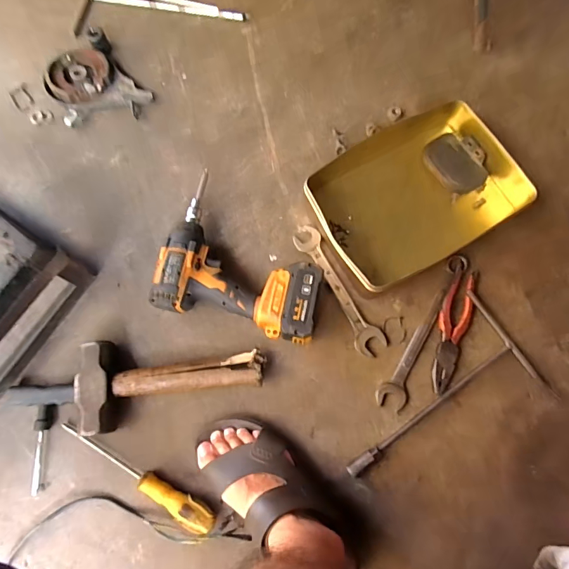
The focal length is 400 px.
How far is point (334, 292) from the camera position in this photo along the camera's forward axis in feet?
2.009

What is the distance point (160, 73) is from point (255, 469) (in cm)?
69.2

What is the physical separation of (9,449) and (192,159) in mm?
515

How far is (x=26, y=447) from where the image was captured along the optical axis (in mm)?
559

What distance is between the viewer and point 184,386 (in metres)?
0.556

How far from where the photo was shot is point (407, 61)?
74.3cm

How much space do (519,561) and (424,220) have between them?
48.7cm

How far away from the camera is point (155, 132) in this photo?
698 mm

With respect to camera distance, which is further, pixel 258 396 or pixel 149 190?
pixel 149 190

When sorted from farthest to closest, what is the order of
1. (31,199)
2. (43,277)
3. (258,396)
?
(31,199)
(258,396)
(43,277)

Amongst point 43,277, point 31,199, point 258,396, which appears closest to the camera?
point 43,277

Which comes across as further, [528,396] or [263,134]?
[263,134]

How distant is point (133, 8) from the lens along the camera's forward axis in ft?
2.547

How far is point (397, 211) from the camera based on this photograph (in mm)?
634

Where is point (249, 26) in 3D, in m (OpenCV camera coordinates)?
(-0.067, -0.498, 0.768)

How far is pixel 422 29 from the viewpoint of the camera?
763 millimetres

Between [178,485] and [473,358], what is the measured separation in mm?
458

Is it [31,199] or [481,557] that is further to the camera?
[31,199]

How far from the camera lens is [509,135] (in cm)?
70.5

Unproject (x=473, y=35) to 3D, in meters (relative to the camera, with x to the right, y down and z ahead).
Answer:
(0.349, -0.460, 0.734)

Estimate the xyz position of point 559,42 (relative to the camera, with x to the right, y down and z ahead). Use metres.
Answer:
(0.512, -0.450, 0.742)

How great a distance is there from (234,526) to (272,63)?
76.5cm

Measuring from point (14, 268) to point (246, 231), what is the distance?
32.1cm
